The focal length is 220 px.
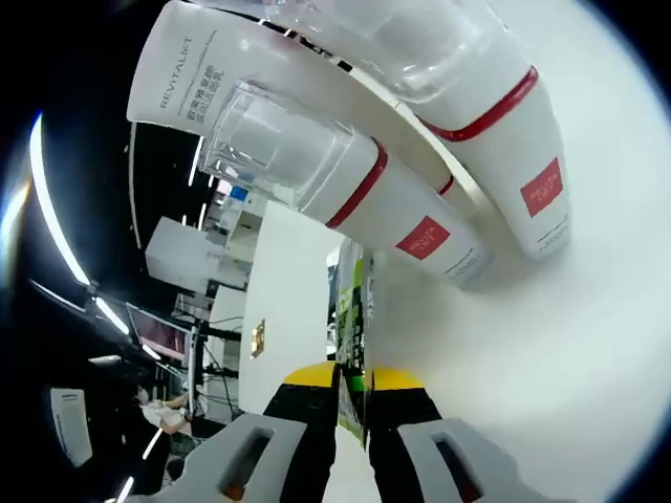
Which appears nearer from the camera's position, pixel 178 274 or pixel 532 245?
pixel 532 245

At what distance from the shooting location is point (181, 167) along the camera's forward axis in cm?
342.9

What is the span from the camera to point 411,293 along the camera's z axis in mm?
138

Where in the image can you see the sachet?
(354,346)

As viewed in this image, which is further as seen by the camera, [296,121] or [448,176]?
[448,176]

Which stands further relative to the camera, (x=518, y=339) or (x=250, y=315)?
(x=250, y=315)

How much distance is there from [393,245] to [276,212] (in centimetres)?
55.7

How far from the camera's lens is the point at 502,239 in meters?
0.10

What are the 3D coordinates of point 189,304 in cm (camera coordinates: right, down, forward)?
(-353.4, 91.0, 386.9)

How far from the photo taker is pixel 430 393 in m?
0.10

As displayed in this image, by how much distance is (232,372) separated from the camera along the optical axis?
1327 millimetres

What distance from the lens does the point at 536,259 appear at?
0.243 feet

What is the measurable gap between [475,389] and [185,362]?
37.03 inches

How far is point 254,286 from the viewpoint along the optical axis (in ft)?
1.70

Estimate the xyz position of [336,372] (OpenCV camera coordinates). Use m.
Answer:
(-0.007, 0.051, 0.095)

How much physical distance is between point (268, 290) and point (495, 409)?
39.2cm

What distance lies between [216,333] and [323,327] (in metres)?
0.69

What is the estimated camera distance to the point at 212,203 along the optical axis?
4403 mm
